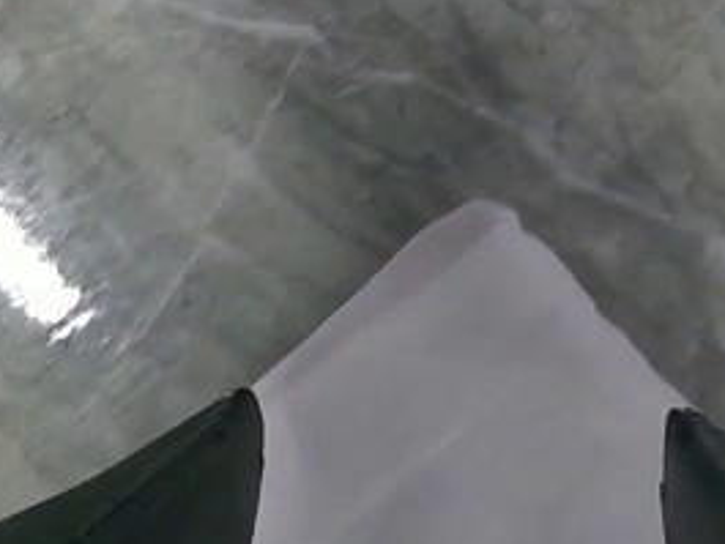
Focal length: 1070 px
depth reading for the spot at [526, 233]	17 centimetres.
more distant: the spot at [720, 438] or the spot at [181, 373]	The spot at [181, 373].
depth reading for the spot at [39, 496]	18 centimetres.
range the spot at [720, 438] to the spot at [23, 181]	11 centimetres.
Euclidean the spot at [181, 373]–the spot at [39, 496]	3 centimetres.
